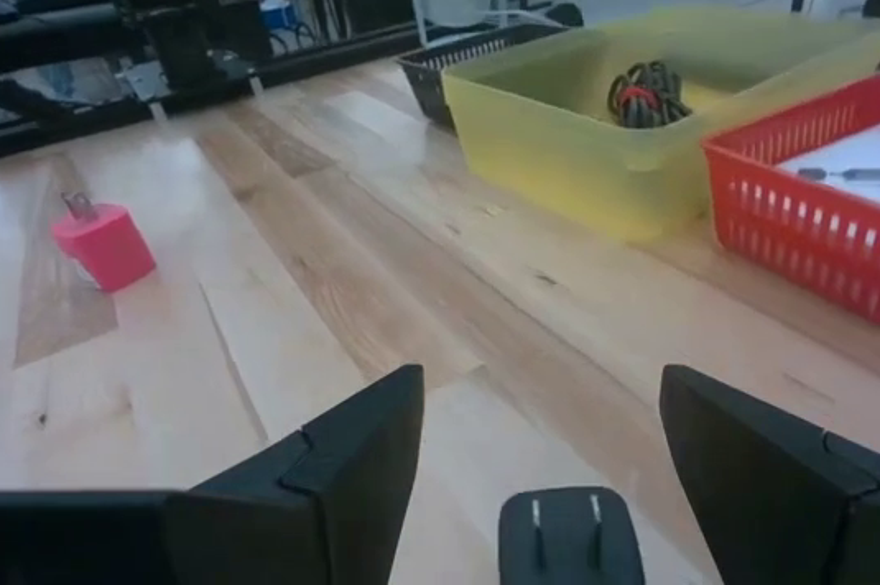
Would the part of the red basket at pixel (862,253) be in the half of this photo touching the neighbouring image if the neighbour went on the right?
yes
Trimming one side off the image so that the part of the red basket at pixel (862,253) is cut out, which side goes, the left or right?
right
